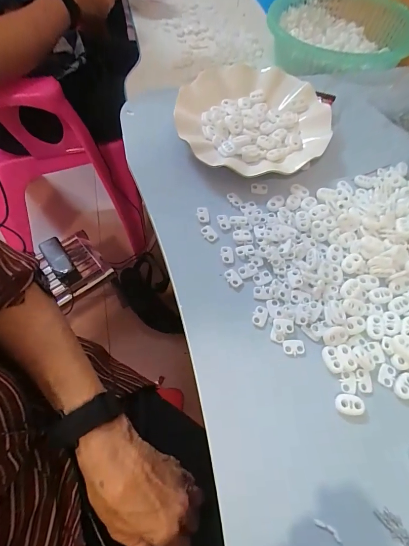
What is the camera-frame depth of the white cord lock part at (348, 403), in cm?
23.9
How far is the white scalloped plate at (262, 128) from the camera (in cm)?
37.8
